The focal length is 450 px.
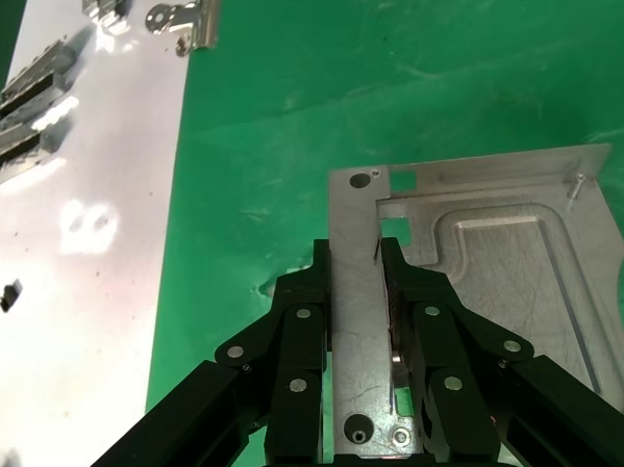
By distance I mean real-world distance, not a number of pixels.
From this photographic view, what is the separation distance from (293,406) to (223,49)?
29.3cm

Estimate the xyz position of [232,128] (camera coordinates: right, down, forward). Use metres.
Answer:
(-0.051, -0.069, 0.300)

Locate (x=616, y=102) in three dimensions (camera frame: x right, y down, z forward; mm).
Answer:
(141, -61, 205)

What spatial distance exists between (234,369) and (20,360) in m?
0.55

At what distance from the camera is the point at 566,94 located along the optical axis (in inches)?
8.50

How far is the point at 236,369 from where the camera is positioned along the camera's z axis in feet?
0.34

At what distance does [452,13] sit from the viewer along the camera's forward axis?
257mm

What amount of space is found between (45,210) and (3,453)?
0.28 meters

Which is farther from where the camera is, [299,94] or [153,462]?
[299,94]

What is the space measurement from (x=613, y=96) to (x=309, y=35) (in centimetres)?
18.0

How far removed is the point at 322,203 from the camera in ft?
0.84

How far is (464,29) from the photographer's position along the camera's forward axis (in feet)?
0.82

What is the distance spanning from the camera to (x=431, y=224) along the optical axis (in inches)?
7.63

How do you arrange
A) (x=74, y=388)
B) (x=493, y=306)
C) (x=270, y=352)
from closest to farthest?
1. (x=270, y=352)
2. (x=493, y=306)
3. (x=74, y=388)

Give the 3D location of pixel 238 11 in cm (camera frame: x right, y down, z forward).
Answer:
(-5.3, -16.1, 33.4)

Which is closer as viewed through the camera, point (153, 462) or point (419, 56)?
point (153, 462)

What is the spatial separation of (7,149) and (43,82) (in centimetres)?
9.8

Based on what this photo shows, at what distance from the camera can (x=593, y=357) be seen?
0.512 ft

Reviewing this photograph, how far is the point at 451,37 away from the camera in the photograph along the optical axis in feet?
0.83

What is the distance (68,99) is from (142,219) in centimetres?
23.9

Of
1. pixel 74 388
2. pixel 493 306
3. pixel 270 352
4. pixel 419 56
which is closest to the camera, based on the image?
pixel 270 352

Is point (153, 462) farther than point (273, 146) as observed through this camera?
No

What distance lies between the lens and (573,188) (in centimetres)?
18.8
